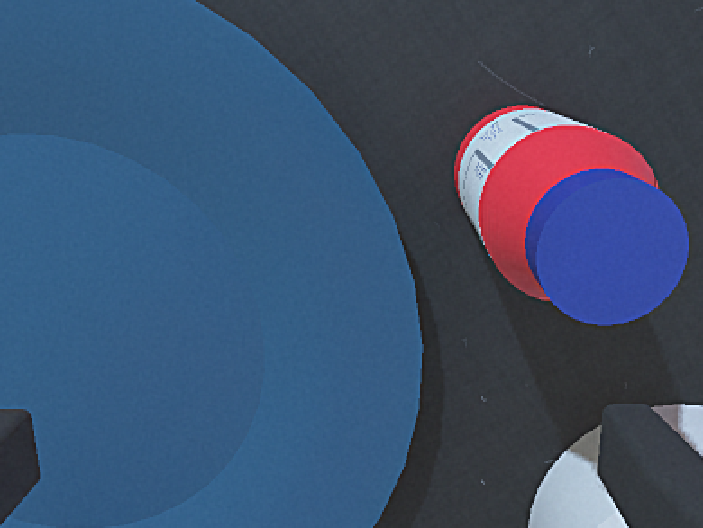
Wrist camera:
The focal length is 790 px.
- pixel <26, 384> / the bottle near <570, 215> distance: 0.212 metres
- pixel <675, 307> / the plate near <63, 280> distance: 0.211 metres
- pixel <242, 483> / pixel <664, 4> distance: 0.215 metres
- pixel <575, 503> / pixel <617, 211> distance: 0.142 metres
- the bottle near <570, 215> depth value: 0.155 metres
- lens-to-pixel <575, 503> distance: 0.261 metres
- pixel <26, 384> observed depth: 0.283 metres
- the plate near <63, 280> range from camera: 0.273 metres
